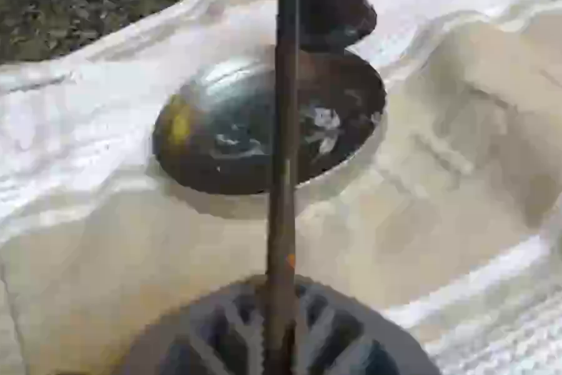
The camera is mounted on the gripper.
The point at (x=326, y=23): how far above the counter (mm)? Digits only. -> 40
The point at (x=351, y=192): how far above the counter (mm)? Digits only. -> 0
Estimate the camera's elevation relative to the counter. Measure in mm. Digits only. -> 133
